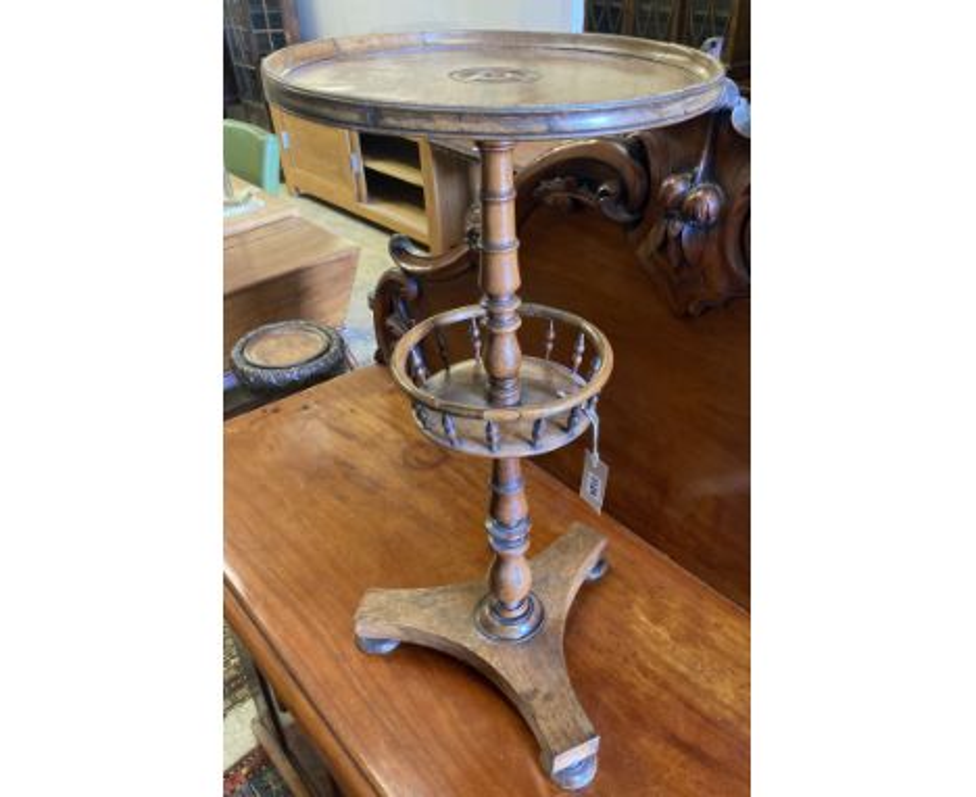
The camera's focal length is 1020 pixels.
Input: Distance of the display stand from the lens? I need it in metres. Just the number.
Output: 0.948
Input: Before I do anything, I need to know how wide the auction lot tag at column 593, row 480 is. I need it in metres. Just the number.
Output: 0.027
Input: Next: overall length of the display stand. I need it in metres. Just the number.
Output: 0.696
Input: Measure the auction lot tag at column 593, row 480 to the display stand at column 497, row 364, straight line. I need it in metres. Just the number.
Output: 0.216
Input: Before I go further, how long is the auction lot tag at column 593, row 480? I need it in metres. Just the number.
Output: 0.067
